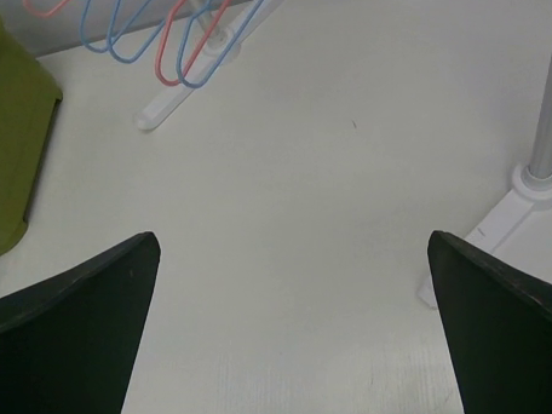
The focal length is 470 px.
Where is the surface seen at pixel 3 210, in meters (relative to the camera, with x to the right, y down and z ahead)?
(-0.393, 0.004, 0.693)

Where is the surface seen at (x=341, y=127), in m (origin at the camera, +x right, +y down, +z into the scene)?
(0.092, -0.110, 0.647)

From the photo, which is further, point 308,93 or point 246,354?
point 308,93

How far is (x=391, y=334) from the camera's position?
52.2cm

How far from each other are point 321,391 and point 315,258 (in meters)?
0.152

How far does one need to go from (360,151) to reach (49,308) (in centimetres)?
56.3

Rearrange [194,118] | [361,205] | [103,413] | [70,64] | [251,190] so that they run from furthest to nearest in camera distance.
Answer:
1. [70,64]
2. [194,118]
3. [251,190]
4. [361,205]
5. [103,413]

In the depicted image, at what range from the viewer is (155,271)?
0.487ft

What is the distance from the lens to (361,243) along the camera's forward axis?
0.574 m

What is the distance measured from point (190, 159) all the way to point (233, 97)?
0.118 metres

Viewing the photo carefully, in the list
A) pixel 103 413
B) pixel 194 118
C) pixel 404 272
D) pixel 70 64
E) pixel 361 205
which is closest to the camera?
pixel 103 413

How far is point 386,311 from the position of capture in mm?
533

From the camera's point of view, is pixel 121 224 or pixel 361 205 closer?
pixel 361 205

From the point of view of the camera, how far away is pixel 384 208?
582mm

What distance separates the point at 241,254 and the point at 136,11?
533 millimetres

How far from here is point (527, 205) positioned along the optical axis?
0.513 m

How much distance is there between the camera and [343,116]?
2.144ft

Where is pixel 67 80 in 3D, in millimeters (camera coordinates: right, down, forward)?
(-386, -235, 876)

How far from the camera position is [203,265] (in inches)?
24.84

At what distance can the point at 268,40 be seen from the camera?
0.756 metres

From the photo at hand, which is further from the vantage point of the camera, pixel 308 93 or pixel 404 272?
pixel 308 93

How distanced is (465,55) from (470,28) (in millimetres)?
47

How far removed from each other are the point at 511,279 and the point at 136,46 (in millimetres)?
871
